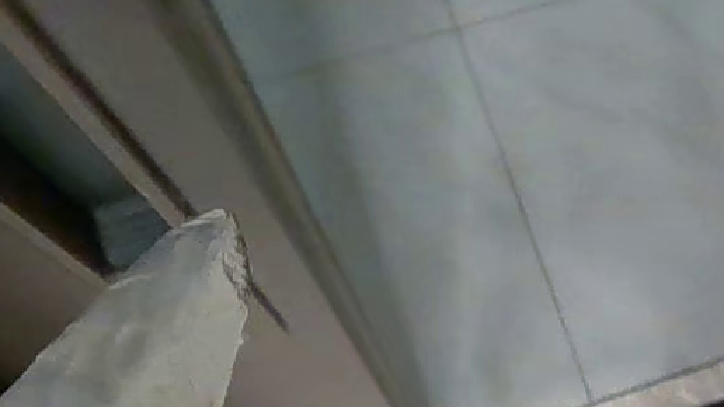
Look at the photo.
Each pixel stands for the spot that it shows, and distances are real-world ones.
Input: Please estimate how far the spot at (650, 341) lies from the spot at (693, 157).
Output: 0.9 feet.
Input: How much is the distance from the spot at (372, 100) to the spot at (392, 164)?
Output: 0.3 feet.
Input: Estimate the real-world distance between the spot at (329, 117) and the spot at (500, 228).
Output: 1.0 feet.
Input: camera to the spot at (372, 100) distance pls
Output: 4.4 feet.
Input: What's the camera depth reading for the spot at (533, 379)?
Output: 3.9 feet.
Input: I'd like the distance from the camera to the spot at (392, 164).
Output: 4.2 feet.
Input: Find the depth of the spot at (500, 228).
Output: 4.1 feet.
